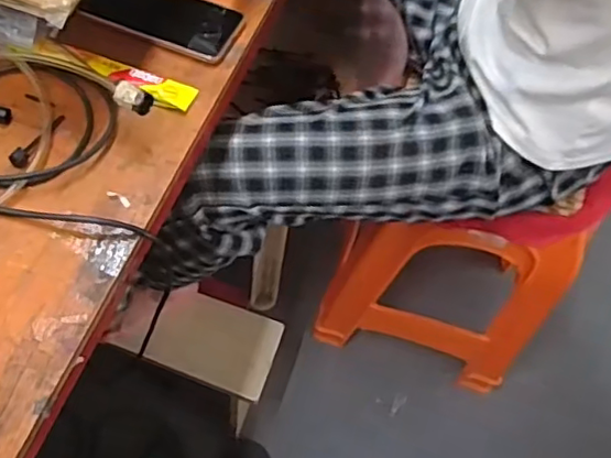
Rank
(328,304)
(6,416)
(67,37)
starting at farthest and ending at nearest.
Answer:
(328,304)
(67,37)
(6,416)

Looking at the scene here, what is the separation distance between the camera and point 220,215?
2.357 feet

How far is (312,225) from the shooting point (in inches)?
49.54

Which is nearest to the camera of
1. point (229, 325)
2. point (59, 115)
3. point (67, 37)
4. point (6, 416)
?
point (6, 416)

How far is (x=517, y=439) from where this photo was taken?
1.284 meters

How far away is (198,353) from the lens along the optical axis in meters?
1.061

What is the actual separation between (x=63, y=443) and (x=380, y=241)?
0.656 metres

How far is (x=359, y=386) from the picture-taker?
49.41 inches

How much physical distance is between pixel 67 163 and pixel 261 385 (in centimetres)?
59.1

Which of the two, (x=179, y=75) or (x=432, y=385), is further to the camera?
(x=432, y=385)

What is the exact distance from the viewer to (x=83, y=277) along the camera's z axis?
1.621 ft

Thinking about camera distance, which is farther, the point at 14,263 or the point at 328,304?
the point at 328,304

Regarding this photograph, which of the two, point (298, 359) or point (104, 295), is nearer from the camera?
point (104, 295)

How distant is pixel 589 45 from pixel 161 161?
0.422m

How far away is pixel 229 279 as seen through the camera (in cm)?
125.8

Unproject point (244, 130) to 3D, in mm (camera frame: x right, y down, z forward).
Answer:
(-69, -105, 700)

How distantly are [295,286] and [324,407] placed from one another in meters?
0.236

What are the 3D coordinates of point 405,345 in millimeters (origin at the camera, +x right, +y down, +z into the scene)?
(176, 224, 1292)

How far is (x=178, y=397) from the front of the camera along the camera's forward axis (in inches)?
45.02

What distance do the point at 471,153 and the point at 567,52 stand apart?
12.9 cm

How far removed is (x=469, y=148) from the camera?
2.548ft

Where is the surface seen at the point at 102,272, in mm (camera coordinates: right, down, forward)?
(-166, 36, 501)

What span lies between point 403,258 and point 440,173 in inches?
11.60
